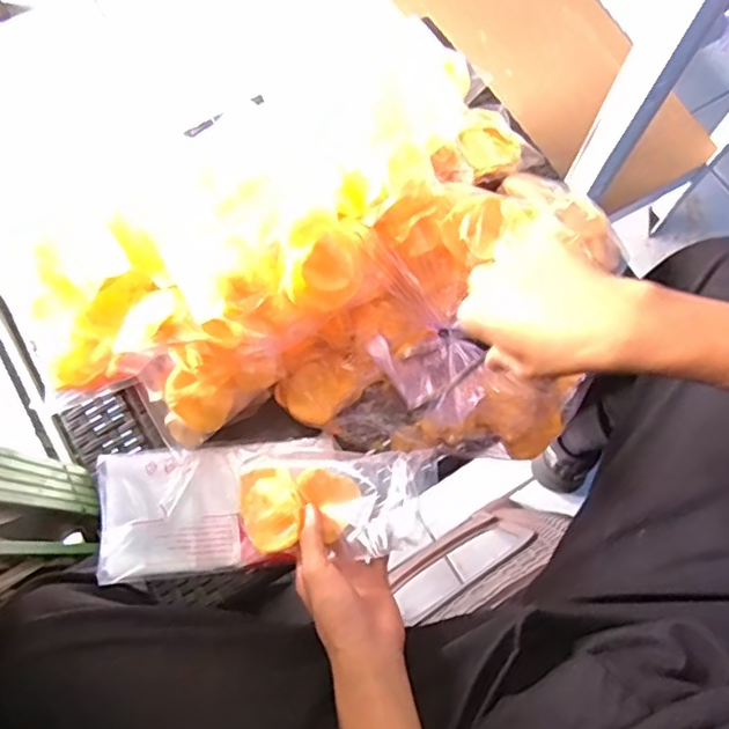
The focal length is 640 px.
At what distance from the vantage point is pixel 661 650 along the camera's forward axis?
395mm

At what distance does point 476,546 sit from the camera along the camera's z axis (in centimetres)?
99.8

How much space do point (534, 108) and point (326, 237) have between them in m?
0.686

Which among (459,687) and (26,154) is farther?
(26,154)

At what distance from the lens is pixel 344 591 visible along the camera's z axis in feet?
1.493

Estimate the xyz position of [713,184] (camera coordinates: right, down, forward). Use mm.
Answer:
(628, -324, 1161)

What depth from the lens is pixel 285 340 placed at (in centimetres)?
52.2

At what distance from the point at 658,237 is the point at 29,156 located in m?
1.138

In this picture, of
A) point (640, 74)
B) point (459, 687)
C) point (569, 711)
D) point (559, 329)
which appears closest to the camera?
point (559, 329)

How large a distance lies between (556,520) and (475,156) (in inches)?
15.73

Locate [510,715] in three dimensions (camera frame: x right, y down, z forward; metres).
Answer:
(0.093, 0.224, 0.412)

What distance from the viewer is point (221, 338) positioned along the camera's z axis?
0.525 metres

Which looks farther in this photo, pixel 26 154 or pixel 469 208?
pixel 26 154

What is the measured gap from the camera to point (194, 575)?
549 mm

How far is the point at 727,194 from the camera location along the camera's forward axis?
1.159 metres

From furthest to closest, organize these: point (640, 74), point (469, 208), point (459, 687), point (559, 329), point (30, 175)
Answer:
point (30, 175), point (640, 74), point (469, 208), point (459, 687), point (559, 329)

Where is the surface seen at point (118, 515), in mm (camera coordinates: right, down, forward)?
(-214, 131, 561)

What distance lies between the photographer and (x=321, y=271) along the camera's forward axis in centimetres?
50.1

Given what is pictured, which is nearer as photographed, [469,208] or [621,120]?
[469,208]

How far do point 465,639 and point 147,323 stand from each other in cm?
33.5

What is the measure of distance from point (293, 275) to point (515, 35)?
70.7 centimetres

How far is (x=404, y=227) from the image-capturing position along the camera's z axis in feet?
1.786

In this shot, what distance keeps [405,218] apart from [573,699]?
0.371m
